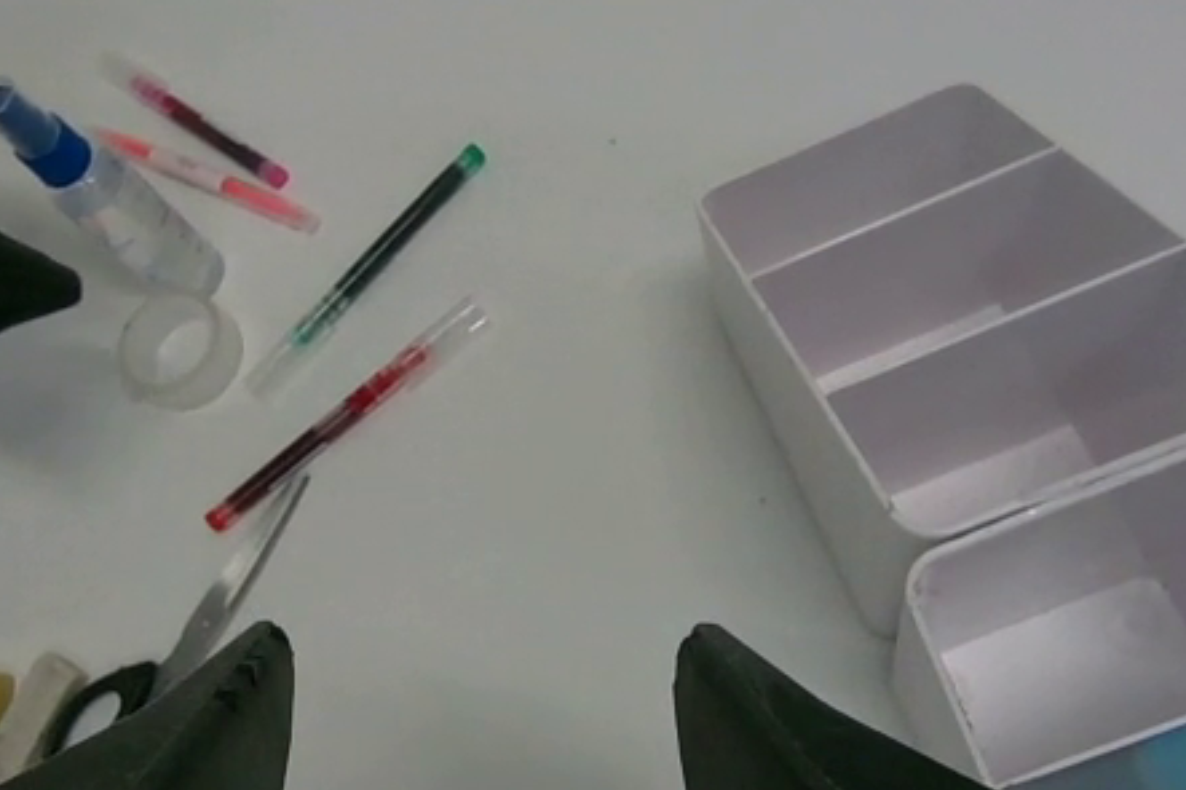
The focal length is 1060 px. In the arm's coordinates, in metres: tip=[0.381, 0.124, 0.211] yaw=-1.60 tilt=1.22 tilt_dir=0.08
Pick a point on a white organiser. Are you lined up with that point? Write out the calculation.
White organiser: at (970, 381)
Spot straight below the gripper: (686, 783)
Error right in the picture ≈ 0.092 m
Error up in the picture ≈ 0.090 m
Picture right, in the arm's axes = (cos(yaw), sin(yaw)) = (cos(-1.60), sin(-1.60)) = (-0.029, -1.000)
Picture up, in the arm's axes = (-sin(yaw), cos(yaw)) = (1.000, -0.029)
Move = error right × picture right + error up × picture up = 0.092 × (-0.029, -1.000) + 0.090 × (1.000, -0.029) = (0.087, -0.095) m
Goal = tip + move = (0.381, 0.124) + (0.087, -0.095) = (0.468, 0.029) m
Distance to move = √(0.087² + (-0.095)²) = 0.129 m
Lined up (within 0.02 m)? 0.129 ≥ 0.02, so no
